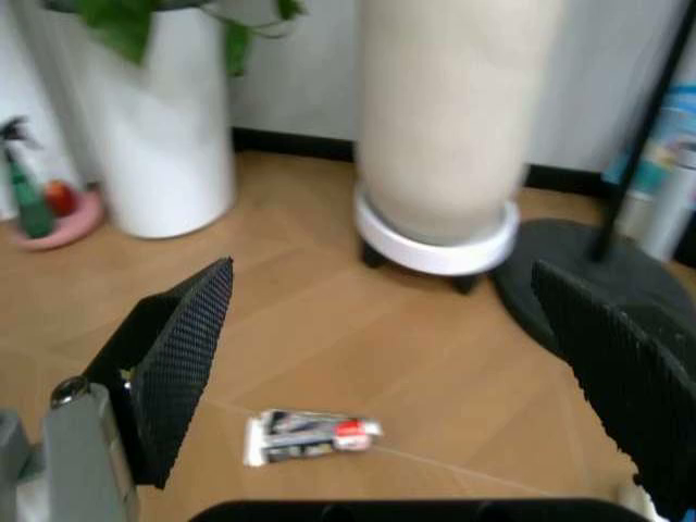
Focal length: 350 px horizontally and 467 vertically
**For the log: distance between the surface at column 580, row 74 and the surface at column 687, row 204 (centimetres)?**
39.1 cm.

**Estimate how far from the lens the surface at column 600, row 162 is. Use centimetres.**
110.5 cm.

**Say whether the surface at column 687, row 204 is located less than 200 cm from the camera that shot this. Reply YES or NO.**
YES.

